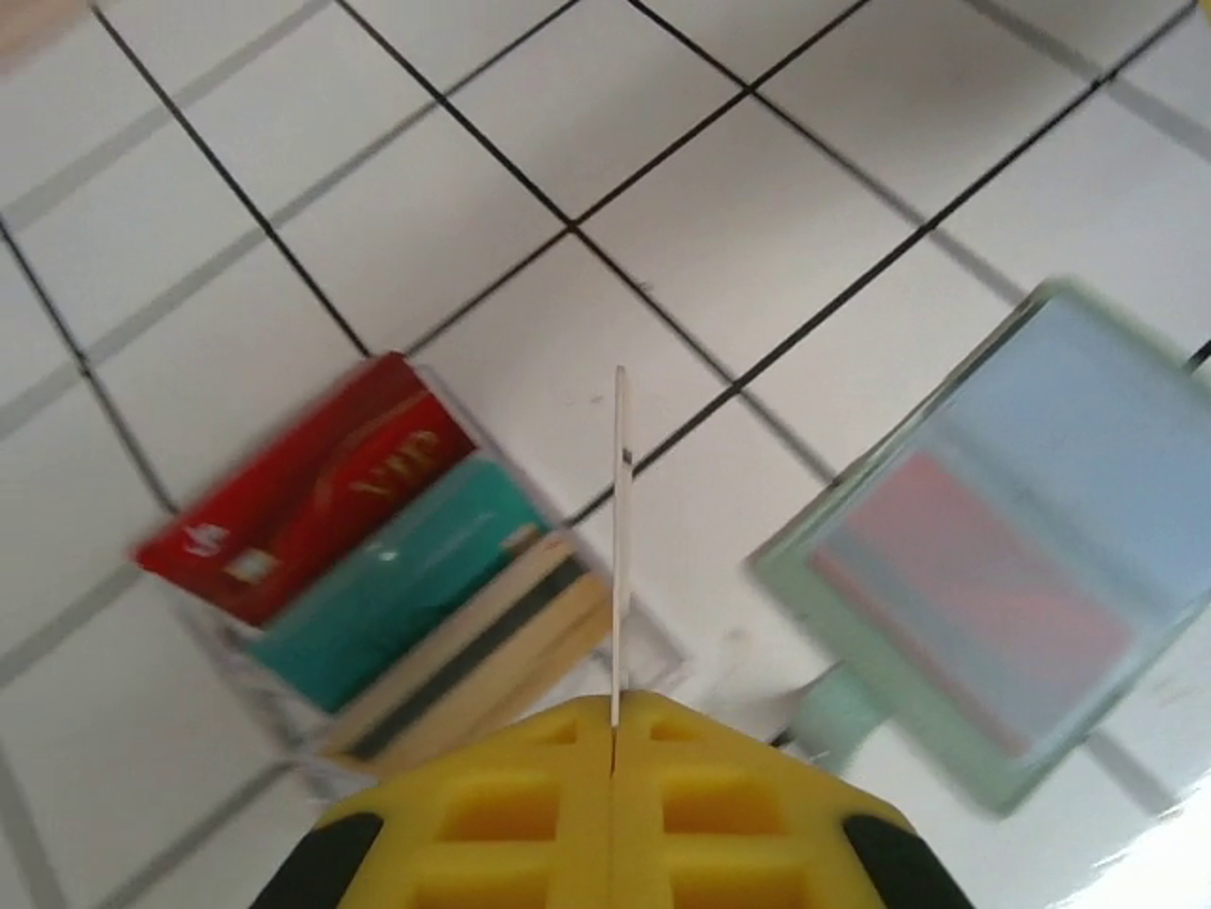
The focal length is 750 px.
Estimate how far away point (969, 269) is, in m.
0.280
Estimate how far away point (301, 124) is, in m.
0.353
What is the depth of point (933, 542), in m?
0.247
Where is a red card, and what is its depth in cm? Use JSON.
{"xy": [315, 502], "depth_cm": 22.4}
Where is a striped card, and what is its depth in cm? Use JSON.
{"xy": [472, 665], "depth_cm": 21.7}
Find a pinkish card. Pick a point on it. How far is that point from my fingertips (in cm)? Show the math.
Where the fingertips would meet: at (613, 731), depth ≈ 9.4 cm
Pinkish card: at (967, 588), depth ≈ 24.0 cm
Forward = object depth − fingertip depth = 24.0 − 9.4 = 14.6 cm
Right of the fingertips ≈ 11.7 cm
Down from the fingertips ≈ 0.7 cm
Total distance = √(forward² + right² + down²) = √(14.6² + 11.7² + 0.7²) = 18.7 cm
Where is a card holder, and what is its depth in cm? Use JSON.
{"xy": [1030, 550], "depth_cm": 24.1}
